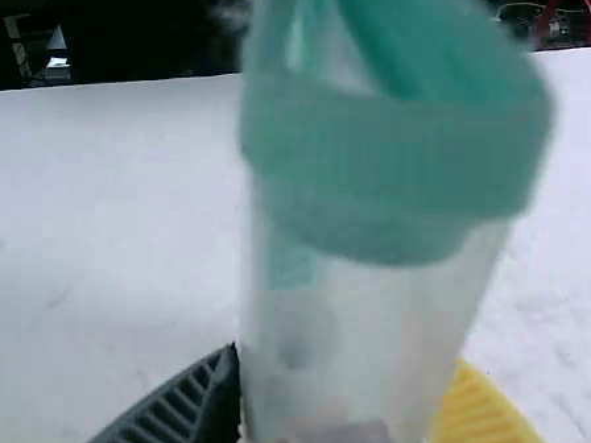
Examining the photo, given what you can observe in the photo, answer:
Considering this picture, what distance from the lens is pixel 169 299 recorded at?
30.1 cm

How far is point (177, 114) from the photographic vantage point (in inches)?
16.85

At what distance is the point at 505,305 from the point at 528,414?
0.210 feet

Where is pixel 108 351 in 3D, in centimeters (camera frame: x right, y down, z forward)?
(-8.8, 6.1, 27.5)

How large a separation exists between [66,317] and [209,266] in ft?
0.250

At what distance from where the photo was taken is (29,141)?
39.4cm

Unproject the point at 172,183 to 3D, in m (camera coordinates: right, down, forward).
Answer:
(-0.077, -0.023, 0.370)

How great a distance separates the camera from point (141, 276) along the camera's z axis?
31.2 centimetres

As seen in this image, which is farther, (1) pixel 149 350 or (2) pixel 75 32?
(2) pixel 75 32

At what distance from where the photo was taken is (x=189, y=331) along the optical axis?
0.287 metres

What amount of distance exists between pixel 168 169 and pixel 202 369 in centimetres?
27.2

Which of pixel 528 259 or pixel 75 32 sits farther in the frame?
pixel 75 32

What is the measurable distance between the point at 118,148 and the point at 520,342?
27.1 cm

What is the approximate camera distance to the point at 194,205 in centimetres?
35.6

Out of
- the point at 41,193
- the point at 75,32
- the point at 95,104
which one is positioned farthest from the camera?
the point at 75,32

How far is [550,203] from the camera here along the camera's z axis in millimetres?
375

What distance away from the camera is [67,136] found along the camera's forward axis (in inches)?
15.78

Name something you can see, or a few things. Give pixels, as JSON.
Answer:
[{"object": "pouch", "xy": [367, 328]}]
